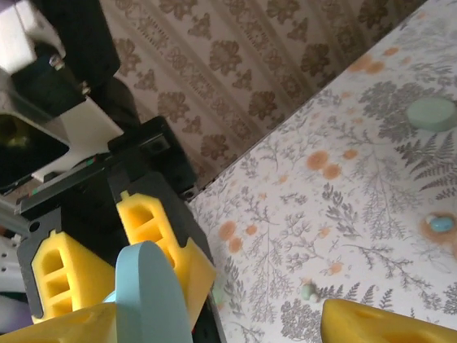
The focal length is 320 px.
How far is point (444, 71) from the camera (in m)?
0.472
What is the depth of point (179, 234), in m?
0.139
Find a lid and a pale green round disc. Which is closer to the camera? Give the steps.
Lid: at (147, 325), depth ~ 8.9 cm
Pale green round disc: at (432, 113), depth ~ 42.1 cm
Depths: 8.9 < 42.1
Closer to the camera: lid
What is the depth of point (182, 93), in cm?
63.8
